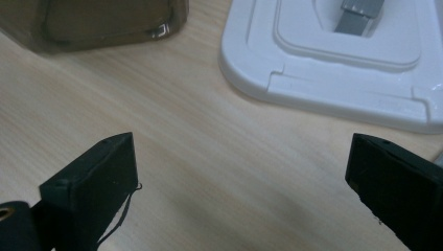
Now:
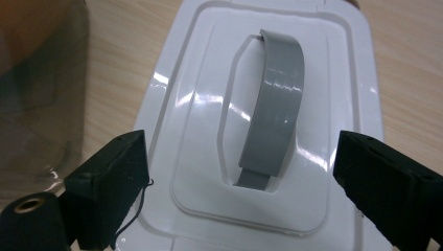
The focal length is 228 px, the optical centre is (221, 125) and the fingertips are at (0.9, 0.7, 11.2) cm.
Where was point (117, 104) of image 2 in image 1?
out of view
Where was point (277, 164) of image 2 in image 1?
[378, 4]
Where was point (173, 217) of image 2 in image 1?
[277, 56]
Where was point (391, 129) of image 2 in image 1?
out of view
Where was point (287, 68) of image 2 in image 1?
out of view
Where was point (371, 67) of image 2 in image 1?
out of view
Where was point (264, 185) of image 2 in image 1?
[363, 28]
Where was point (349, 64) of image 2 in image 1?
out of view
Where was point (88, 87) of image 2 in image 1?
out of view
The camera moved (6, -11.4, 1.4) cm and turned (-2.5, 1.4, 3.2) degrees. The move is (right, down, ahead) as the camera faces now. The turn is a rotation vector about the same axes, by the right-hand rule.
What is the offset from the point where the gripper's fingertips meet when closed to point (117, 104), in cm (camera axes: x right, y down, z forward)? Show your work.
Same point in image 1: out of view, so can't triangulate
Depth by eye ≈ 18.1 cm
Right of the camera = (x - centre x) × depth / focal length = (117 - 221) × 18.1 / 228 = -8.3 cm
Down from the camera = (y - centre y) × depth / focal length = (104 - 125) × 18.1 / 228 = -1.7 cm
From the fingertips = (right, down, depth) - fingertips = (-8.3, -1.7, 18.1) - (0.9, 0.7, 11.2) = (-9.2, -2.4, 6.9) cm
Between the fingers? no
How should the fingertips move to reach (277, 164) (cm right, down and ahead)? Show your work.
Same point in image 1: (378, 4)
Lens distortion: small
Without the rotation = (378, 4) rotated by (2.5, -1.4, -3.2) degrees = (366, -16)
Disparity in y = -16 - 164 = -180 px
Pixels from centre = -16 - 125 = -141 px
Depth = (focal length × move down - pixels from centre × move ahead) / disparity = (228 × (-11.4) - (-141) × 1.4) / (-180) = (-2599.2 - (-197.4)) / (-180) = -2401.8 / (-180) = 13.3 cm
Right of the camera = (x - centre x) × depth / focal length = (277 - 221) × 13.3 / 228 = 3.3 cm
Down from the camera = (y - centre y) × depth / focal length = (164 - 125) × 13.3 / 228 = 2.3 cm
From the fingertips = (right, down, depth) - fingertips = (3.3, 2.3, 13.3) - (0.9, 0.7, 11.2) = (2.4, 1.6, 2.1) cm
Between the fingers? no
